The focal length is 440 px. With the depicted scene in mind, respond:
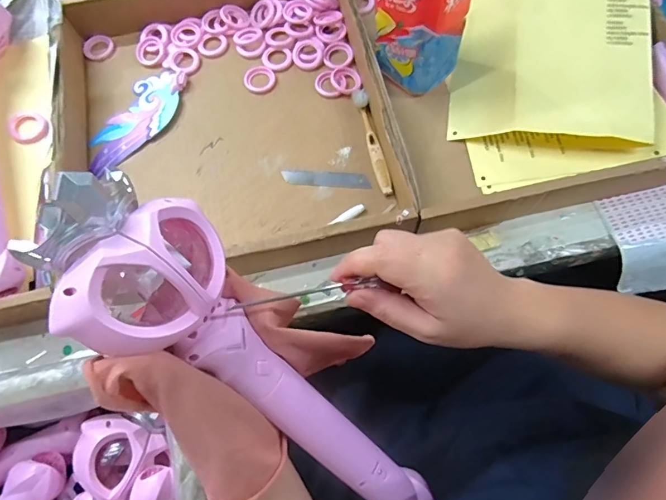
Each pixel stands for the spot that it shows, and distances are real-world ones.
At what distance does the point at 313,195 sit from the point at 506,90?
24.5 centimetres

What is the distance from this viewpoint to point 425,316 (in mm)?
276

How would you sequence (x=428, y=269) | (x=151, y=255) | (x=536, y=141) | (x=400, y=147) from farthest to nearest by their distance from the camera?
(x=536, y=141), (x=400, y=147), (x=428, y=269), (x=151, y=255)

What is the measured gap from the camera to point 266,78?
1.773ft

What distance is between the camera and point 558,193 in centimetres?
43.3

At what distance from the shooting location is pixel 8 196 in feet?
1.550

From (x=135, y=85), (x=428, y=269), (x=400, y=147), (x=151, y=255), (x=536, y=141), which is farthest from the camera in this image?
(x=135, y=85)

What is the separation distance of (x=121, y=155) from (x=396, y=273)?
39.4cm

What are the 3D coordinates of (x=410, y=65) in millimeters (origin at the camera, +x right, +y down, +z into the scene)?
(85, -202, 482)

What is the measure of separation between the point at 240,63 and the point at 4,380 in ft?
1.388

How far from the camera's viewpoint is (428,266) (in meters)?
0.264

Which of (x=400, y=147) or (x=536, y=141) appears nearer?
(x=400, y=147)

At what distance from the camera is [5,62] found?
0.522 m

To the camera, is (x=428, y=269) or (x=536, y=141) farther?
(x=536, y=141)

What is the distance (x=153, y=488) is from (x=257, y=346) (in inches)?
8.05

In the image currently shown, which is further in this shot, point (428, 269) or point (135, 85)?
point (135, 85)

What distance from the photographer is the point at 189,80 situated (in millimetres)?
548

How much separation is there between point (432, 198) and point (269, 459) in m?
0.311

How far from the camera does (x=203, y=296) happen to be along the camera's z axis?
24.8cm

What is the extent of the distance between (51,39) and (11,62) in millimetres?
55

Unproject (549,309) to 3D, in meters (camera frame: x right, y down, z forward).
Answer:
(0.151, 0.042, 0.299)

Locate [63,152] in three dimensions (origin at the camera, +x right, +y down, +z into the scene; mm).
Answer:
(-280, -102, 466)

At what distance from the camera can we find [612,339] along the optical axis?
12.42 inches
